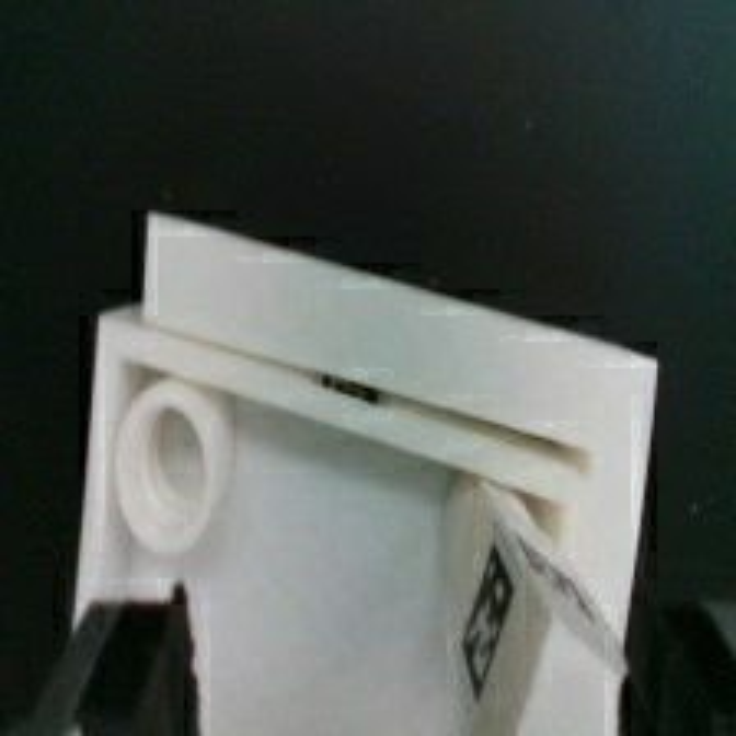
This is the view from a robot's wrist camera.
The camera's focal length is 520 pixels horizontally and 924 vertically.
Of the panel near (363, 379) and the surface at (517, 264), which lies nearer to the camera? panel near (363, 379)
how far away is the surface at (267, 280) from the camera in this shot
(Unit: centimeters) Digits only. 16.8
What's the camera depth reading for the surface at (254, 211)? (Unit: centimeters) Digits only. 19.5
Taking depth into account, what's the distance between the surface at (399, 67) and the panel near (363, 379)? (Unit: centimeters) Digits only. 7.0
Calculate the distance from the surface at (372, 573) to the surface at (254, 211). (Unit: centimeters) Digits only. 9.0
Where along the depth axis is the surface at (372, 573), counting from the camera? (Unit: centimeters) Digits only. 20.2
how far away is the surface at (310, 451) from the camera in this shot
(Unit: centimeters) Digits only. 19.7
how far between the surface at (517, 264) and the surface at (662, 550)
(Unit: centimeters) Digits only. 8.8
